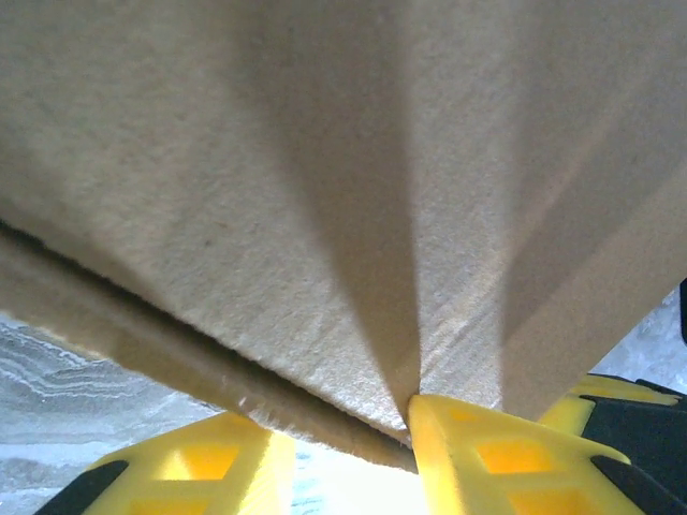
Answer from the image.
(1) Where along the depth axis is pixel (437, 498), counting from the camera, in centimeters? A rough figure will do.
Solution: Roughly 7 cm.
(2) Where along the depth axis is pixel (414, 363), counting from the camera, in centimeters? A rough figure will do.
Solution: Roughly 9 cm.
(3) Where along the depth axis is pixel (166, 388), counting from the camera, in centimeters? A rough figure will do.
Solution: Roughly 11 cm.
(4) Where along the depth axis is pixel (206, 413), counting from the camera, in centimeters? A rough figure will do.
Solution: Roughly 12 cm.
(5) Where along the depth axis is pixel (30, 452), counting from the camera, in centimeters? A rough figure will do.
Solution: Roughly 10 cm.
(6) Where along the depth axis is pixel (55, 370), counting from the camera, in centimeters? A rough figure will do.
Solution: Roughly 9 cm.
